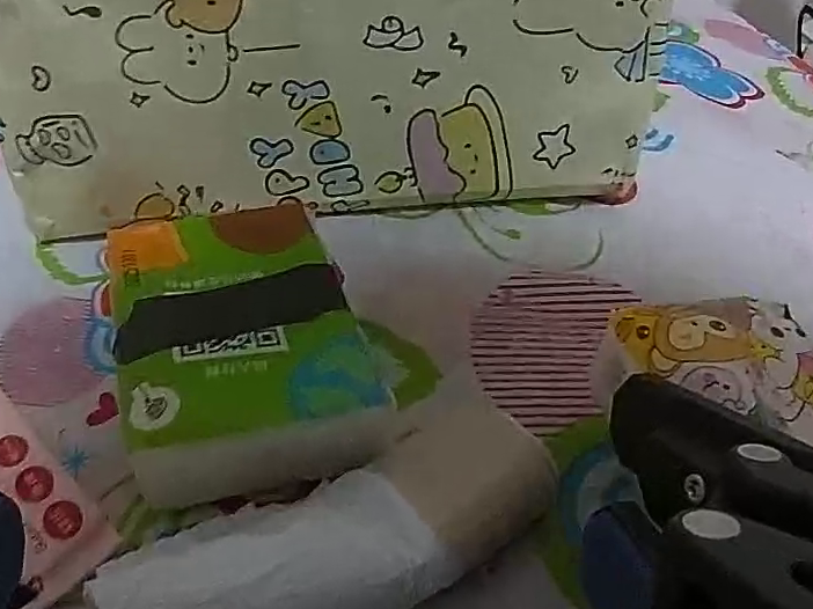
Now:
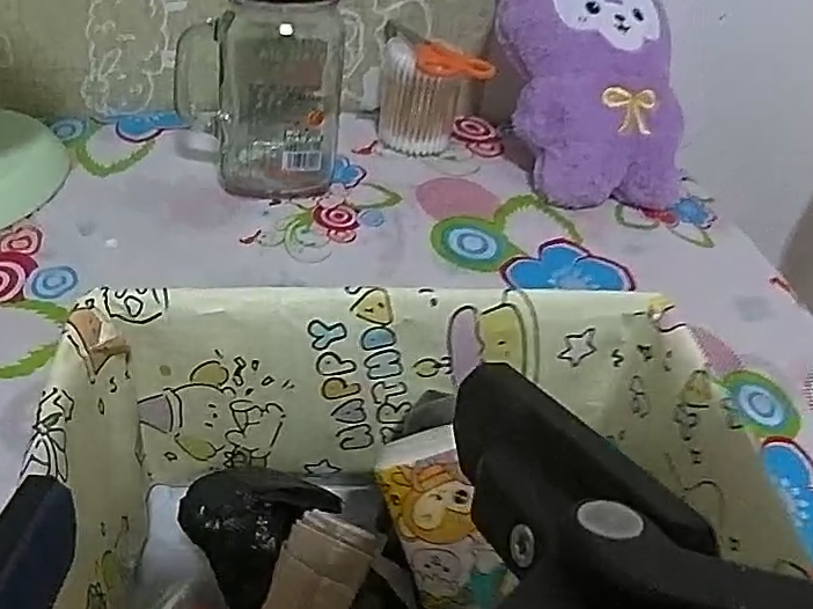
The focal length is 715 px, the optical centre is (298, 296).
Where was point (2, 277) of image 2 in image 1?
hidden
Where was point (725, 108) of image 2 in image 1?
out of view
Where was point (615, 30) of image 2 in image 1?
out of view
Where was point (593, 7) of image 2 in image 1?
out of view
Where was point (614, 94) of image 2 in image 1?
out of view
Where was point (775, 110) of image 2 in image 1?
out of view
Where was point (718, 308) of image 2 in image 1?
out of view
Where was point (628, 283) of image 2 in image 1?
out of view
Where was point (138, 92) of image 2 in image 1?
out of view
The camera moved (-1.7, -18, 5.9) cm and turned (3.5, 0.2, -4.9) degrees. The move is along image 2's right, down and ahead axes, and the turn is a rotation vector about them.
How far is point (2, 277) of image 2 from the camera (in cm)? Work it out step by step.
In image 1: hidden, so can't triangulate
Depth ≈ 37.8 cm
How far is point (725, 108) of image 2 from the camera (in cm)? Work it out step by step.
In image 1: out of view, so can't triangulate
Depth ≈ 59.8 cm
